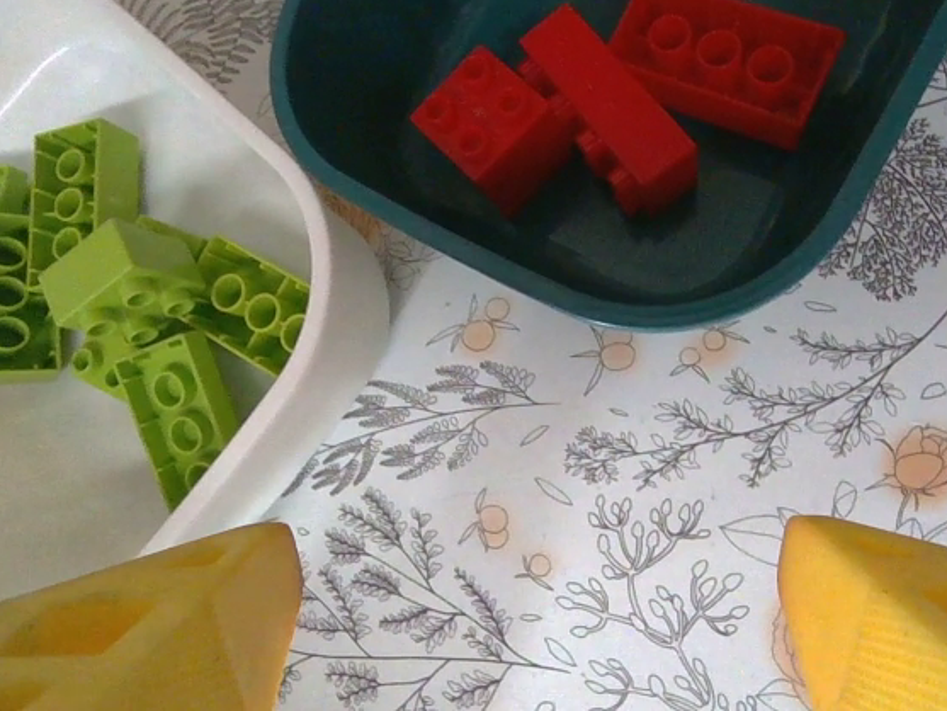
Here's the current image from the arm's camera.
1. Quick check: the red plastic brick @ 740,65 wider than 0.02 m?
yep
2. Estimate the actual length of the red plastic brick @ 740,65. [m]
0.064 m
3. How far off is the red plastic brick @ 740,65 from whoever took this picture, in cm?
19.8 cm
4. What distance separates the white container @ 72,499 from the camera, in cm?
24.9 cm
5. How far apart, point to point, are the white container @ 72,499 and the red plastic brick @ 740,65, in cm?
28.2 cm
